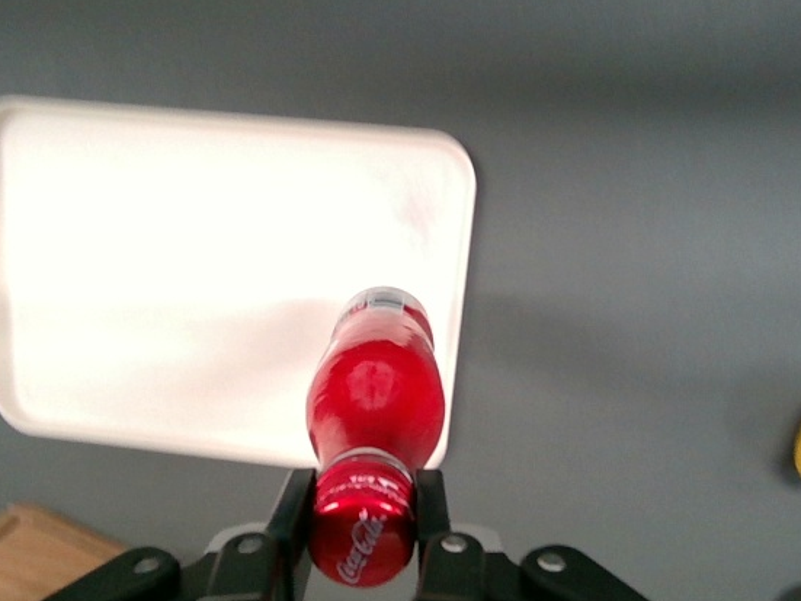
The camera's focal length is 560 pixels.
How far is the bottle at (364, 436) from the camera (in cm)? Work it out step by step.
Physical size: about 4.3 cm
Endpoints: (310, 436), (439, 436)
Size in the image = 439 - 310 = 129 px
Depth = focal length * physical size / size in the image = 560 * 4.3 / 129 = 18.7 cm
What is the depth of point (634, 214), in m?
0.411
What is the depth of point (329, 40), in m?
0.397
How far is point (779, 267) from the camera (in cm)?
41.2
